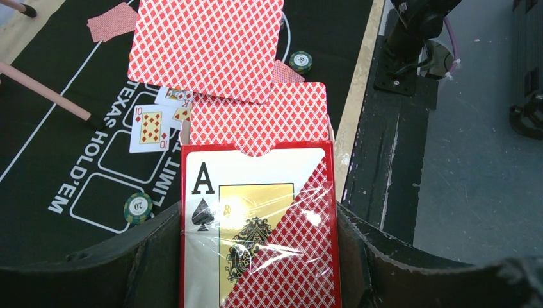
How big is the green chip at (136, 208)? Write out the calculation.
Actual span ~ 4.4 cm
Edges: (132, 223), (142, 193)
Span in pixels = sqrt((142 - 132)**2 + (223 - 193)**2) = 32 px
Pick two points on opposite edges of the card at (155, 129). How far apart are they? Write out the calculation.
Actual span ~ 6.3 cm
Edges: (132, 127), (169, 131)
Span in pixels = sqrt((169 - 132)**2 + (131 - 127)**2) = 37 px
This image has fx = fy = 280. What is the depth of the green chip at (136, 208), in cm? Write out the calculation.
Distance = focal length * actual span / span in pixels = 280 * 4.4 / 32 = 38.5 cm
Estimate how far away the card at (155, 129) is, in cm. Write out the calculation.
Distance = focal length * actual span / span in pixels = 280 * 6.3 / 37 = 47.7 cm
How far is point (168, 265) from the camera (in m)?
0.102
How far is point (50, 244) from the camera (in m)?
0.386
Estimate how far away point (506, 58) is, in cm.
52.0
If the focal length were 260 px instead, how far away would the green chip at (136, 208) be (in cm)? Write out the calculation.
Distance = focal length * actual span / span in pixels = 260 * 4.4 / 32 = 35.8 cm
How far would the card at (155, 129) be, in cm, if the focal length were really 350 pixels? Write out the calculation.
Distance = focal length * actual span / span in pixels = 350 * 6.3 / 37 = 59.6 cm
